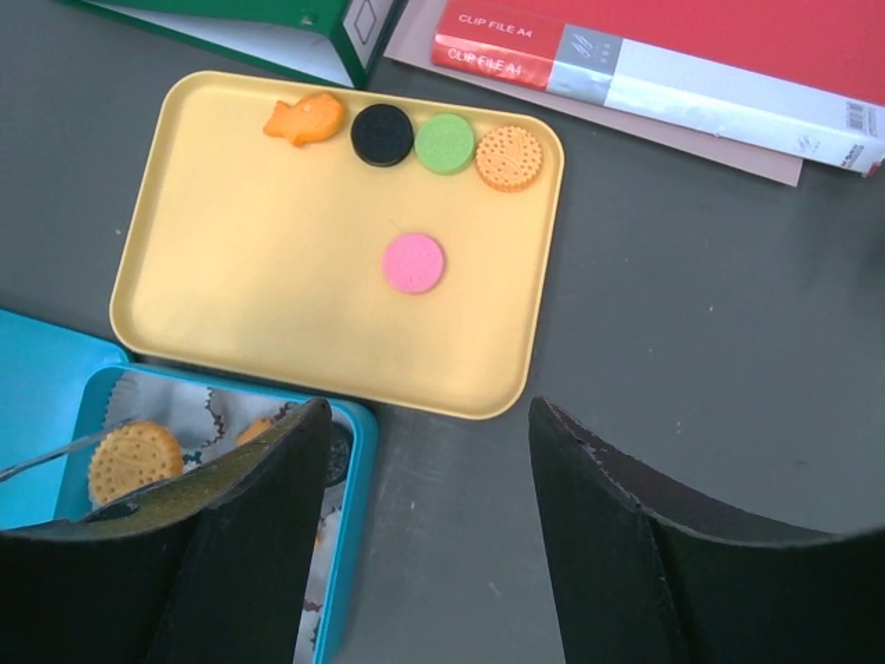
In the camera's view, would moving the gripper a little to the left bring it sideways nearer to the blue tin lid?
yes
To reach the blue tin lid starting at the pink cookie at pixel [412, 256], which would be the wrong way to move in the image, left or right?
right
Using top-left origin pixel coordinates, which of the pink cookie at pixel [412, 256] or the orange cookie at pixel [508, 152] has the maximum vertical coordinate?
the pink cookie
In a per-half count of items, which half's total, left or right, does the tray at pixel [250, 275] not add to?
right
